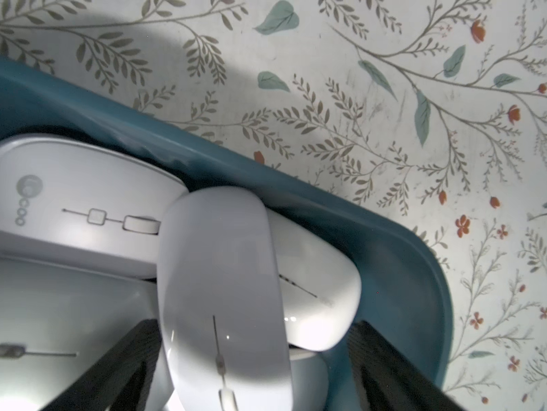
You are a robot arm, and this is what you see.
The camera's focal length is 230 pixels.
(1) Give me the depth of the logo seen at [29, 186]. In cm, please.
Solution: About 9.0 centimetres from the camera.
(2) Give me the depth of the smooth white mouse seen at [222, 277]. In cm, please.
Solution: About 9.4 centimetres from the camera.
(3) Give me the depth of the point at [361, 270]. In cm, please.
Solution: About 15.1 centimetres from the camera.
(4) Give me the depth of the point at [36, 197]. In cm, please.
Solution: About 9.1 centimetres from the camera.
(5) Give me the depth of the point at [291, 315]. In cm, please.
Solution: About 13.0 centimetres from the camera.
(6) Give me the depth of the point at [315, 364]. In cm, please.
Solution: About 14.6 centimetres from the camera.
